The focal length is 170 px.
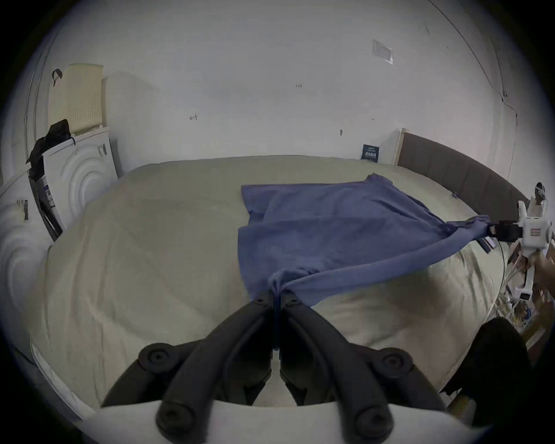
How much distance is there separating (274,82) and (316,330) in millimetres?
1130

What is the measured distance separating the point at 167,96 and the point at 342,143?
4.013 feet

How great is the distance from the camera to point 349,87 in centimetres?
82.7

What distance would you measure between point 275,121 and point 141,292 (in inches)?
41.23

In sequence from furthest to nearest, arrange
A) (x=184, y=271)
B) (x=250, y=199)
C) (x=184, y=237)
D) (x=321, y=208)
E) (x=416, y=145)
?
(x=416, y=145)
(x=250, y=199)
(x=321, y=208)
(x=184, y=237)
(x=184, y=271)

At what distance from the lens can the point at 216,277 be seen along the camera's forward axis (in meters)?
0.233

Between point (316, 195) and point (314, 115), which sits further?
point (314, 115)

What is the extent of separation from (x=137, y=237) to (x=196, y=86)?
93.5cm

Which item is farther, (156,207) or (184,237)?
(156,207)

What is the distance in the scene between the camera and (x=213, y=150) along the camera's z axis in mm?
935

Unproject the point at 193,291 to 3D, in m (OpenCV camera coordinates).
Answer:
(-0.122, 0.101, 0.208)

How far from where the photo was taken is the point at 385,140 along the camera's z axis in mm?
1090

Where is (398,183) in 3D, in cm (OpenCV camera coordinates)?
(61.4, -19.7, 68.7)

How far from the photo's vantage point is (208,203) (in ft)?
1.390

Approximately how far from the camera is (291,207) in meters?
0.379

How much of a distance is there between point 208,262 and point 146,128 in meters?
1.105

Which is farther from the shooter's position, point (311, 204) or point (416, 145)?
point (416, 145)

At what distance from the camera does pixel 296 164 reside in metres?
0.805

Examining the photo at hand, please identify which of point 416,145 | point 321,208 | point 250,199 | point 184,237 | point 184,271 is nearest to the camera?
point 184,271

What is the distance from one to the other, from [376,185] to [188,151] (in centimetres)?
104.4

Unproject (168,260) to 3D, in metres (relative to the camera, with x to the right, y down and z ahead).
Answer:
(-0.193, 0.068, 0.249)

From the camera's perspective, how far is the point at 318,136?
101.0 centimetres

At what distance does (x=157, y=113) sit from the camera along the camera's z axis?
70.6 centimetres
